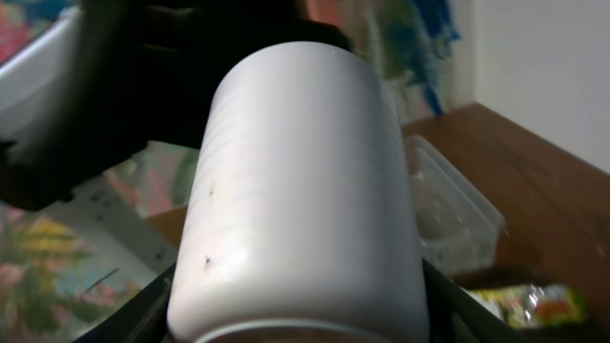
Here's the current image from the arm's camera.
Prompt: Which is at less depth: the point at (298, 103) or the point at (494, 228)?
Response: The point at (298, 103).

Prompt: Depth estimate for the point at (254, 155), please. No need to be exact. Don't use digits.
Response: Eight centimetres.

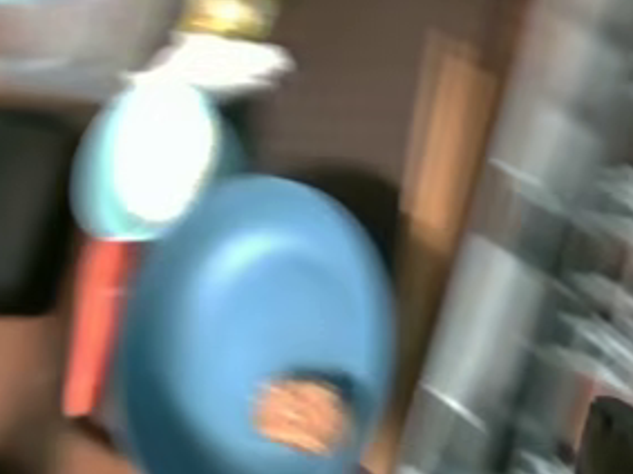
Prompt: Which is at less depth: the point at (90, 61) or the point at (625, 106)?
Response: The point at (625, 106).

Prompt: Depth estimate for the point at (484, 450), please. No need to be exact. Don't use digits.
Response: Thirty-three centimetres.

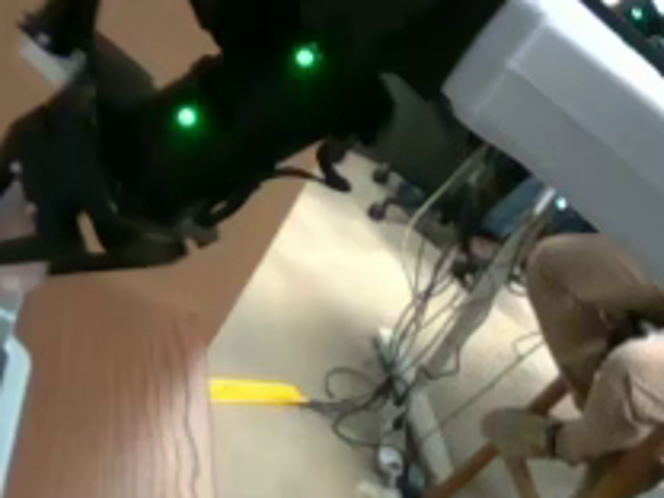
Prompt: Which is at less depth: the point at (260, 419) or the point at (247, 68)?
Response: The point at (247, 68).

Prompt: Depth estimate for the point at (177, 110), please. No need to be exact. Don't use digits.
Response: Forty-five centimetres.

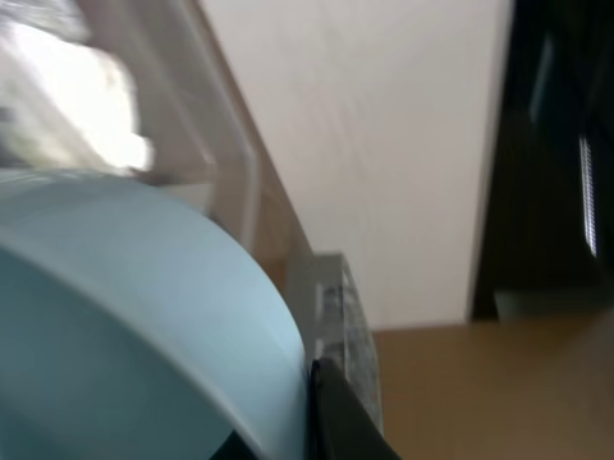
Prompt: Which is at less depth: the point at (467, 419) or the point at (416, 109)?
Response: The point at (416, 109).

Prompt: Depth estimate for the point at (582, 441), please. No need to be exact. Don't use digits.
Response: One hundred one centimetres.

